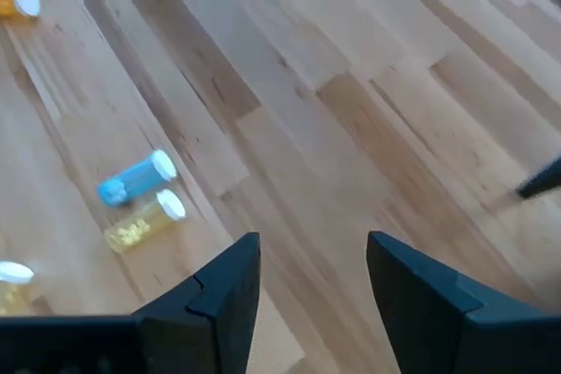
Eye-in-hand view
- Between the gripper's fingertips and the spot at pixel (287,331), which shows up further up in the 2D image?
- The gripper's fingertips.
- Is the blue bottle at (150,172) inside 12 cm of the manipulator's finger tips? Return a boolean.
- False
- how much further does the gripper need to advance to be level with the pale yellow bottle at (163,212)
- 6.6 in.
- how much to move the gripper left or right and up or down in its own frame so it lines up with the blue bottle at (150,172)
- 5.0 in left, 1.3 in down.
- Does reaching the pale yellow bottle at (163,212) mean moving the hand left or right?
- Left.
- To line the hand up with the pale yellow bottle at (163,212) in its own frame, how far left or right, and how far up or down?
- 4.7 in left, 2.7 in down.
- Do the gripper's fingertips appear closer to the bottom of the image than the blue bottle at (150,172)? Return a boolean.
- True.
